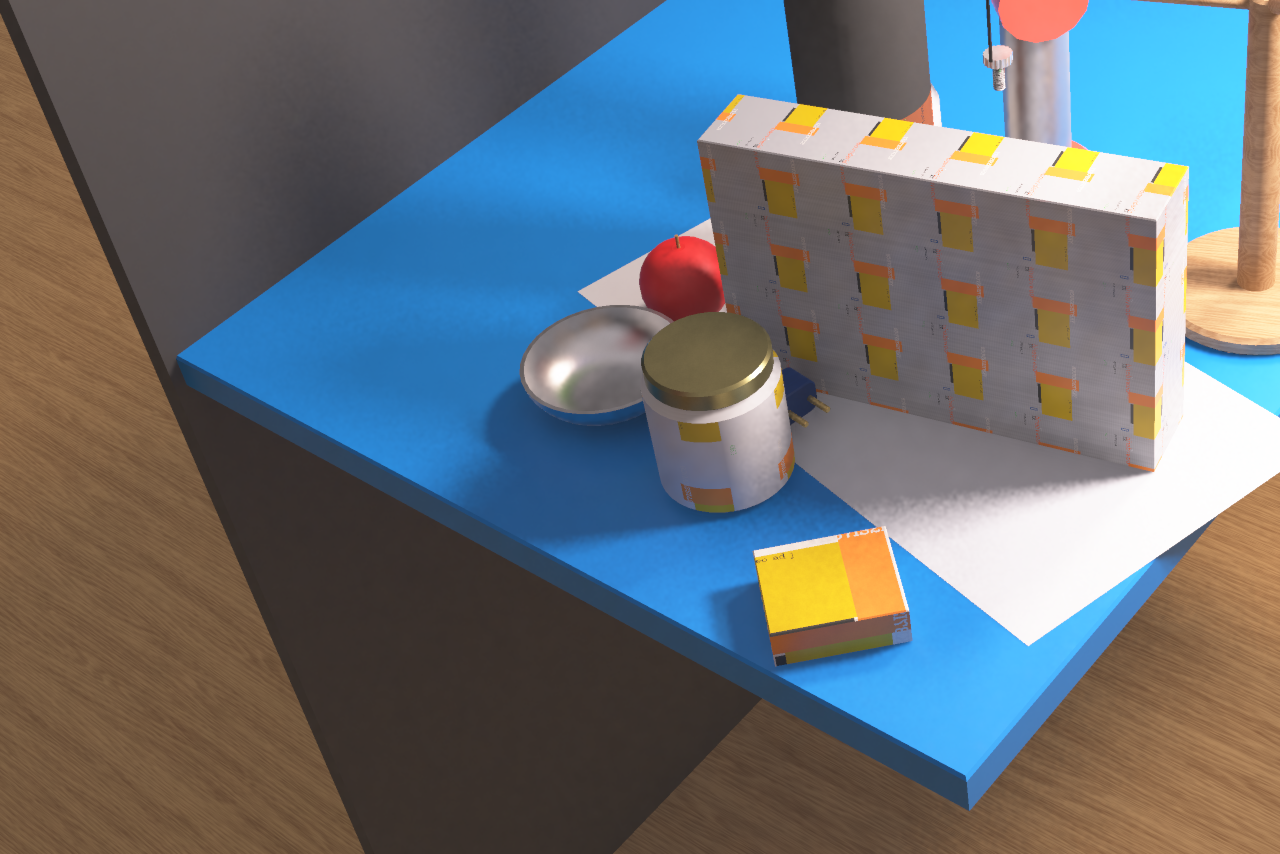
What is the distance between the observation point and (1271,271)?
4.132 feet

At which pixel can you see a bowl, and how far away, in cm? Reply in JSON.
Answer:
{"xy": [591, 364], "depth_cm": 134.2}

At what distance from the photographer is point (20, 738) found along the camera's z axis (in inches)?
96.39

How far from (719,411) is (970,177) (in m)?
0.20

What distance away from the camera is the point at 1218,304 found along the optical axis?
126.4cm

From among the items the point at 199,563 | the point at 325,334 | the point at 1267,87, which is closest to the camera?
the point at 1267,87

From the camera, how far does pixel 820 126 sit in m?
1.18

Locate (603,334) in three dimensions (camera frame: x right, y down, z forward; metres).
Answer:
(-0.026, -0.065, 1.347)

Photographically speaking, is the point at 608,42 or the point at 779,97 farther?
the point at 608,42

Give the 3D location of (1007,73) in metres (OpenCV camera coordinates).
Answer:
(0.252, -0.242, 1.319)

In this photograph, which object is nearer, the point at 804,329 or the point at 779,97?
the point at 804,329

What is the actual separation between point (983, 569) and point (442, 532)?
0.71 meters

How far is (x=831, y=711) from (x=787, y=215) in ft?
1.02

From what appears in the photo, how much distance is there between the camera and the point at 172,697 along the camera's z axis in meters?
2.46

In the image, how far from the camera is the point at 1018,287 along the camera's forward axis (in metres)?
1.14

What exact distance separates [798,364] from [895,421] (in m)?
0.08

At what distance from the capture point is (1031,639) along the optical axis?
3.595 feet

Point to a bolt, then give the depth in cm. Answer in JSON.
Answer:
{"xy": [998, 64], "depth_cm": 124.5}

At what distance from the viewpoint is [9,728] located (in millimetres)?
2465
